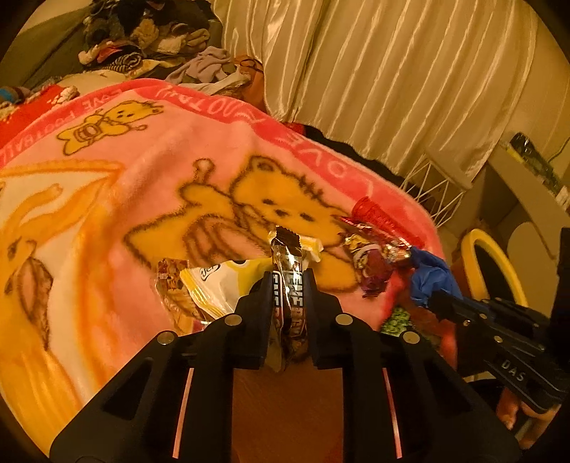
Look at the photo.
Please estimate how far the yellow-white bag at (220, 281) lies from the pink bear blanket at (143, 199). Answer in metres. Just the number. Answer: 0.122
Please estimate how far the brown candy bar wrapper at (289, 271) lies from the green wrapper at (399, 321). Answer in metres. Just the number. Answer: 0.113
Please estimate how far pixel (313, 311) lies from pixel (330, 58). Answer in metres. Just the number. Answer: 1.420
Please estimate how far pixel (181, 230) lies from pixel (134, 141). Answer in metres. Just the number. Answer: 0.192
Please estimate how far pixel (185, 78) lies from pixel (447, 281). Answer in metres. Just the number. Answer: 1.433
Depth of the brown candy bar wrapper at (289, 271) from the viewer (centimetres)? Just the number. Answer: 11.8
